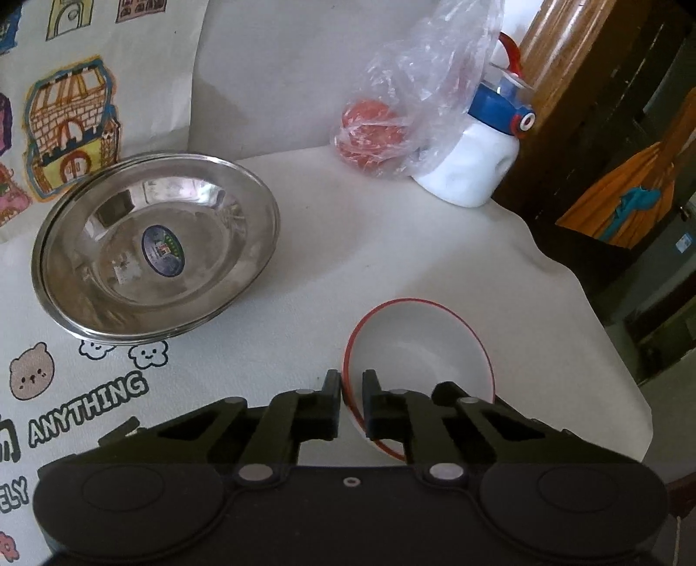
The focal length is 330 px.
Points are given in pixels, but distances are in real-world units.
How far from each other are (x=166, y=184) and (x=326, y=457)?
0.212 m

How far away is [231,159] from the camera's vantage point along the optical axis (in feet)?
0.894

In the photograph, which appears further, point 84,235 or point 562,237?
point 562,237

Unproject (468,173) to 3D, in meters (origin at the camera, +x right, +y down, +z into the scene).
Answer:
(0.119, -0.127, 0.297)

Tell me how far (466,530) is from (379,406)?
0.063 metres

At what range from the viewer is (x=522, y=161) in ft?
1.187

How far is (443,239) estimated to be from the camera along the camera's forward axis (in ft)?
0.961

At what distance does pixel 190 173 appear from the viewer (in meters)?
0.208

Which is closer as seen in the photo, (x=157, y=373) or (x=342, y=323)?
(x=157, y=373)

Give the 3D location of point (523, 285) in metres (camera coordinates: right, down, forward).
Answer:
(0.171, -0.014, 0.291)

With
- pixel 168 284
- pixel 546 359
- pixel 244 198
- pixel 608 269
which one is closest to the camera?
pixel 168 284

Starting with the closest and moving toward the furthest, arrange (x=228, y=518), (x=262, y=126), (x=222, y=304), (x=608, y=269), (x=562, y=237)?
(x=228, y=518)
(x=222, y=304)
(x=262, y=126)
(x=562, y=237)
(x=608, y=269)

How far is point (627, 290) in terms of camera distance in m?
1.134

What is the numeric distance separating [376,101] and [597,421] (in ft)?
1.203

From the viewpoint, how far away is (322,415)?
0.099 meters

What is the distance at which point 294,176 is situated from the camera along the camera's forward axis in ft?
0.928

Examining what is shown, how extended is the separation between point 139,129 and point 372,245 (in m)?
0.211

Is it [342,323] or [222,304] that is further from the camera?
[342,323]

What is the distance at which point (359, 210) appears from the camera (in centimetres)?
28.1

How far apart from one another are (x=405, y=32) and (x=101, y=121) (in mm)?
302

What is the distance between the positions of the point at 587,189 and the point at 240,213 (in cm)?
70.0

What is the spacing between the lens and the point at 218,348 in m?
0.172

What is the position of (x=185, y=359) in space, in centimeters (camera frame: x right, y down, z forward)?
(-9.1, 3.3, 16.2)
